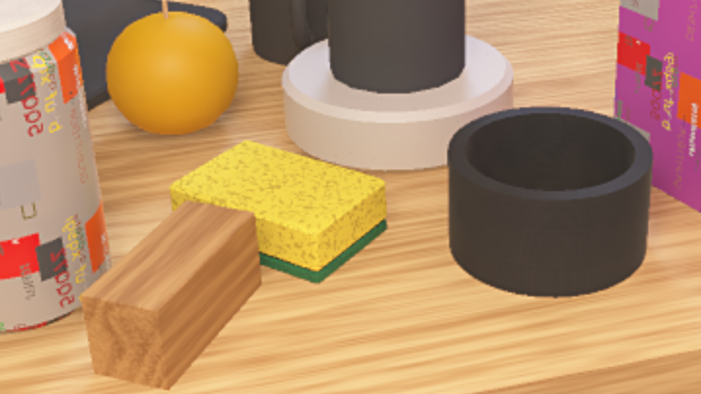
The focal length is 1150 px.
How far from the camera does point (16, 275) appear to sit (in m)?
0.47

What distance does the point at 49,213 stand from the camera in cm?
46.8

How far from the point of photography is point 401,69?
23.24 inches

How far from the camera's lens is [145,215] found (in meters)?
0.57

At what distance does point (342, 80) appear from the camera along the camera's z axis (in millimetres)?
611

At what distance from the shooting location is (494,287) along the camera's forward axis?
49.8cm
